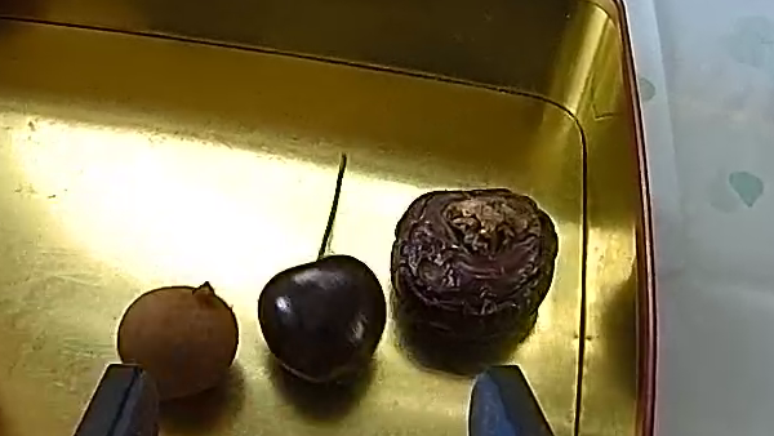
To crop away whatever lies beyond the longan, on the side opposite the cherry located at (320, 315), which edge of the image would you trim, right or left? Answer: Left
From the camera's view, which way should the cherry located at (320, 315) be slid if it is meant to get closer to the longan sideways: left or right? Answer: Left
